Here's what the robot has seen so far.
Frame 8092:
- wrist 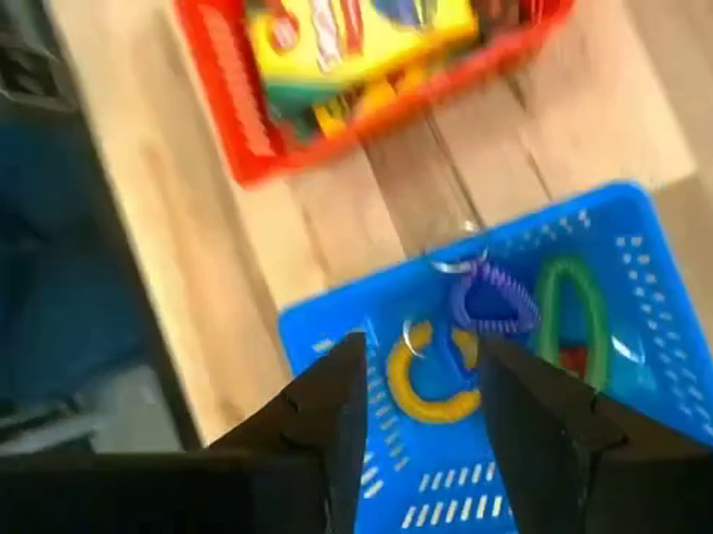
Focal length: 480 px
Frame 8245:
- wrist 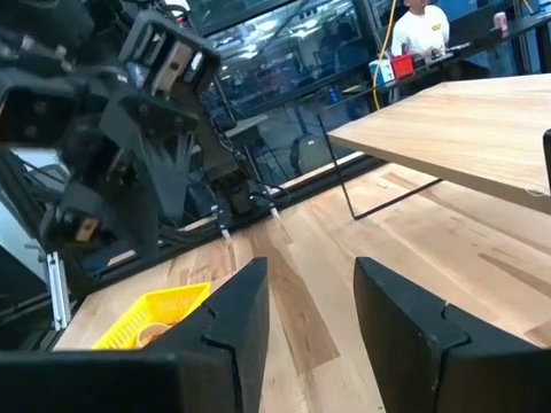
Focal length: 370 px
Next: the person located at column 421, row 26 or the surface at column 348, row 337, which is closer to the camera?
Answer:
The surface at column 348, row 337
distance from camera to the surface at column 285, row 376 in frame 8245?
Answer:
34.3 centimetres
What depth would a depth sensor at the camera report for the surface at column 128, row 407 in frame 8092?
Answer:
109.4 centimetres
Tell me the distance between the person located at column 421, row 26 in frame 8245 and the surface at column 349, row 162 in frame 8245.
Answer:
193.2 centimetres
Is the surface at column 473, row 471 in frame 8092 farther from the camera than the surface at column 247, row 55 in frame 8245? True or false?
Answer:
False
